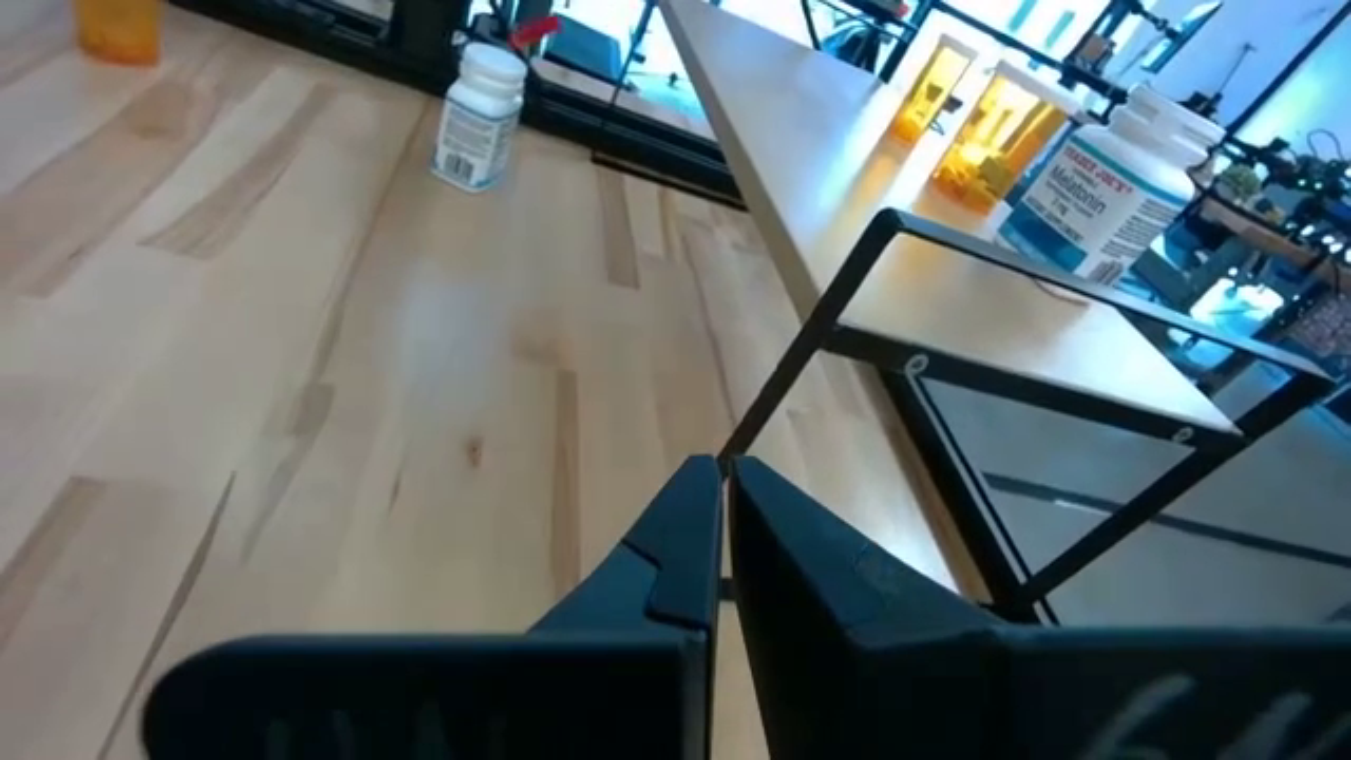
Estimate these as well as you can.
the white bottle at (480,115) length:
8.7 cm
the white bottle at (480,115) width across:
4.3 cm
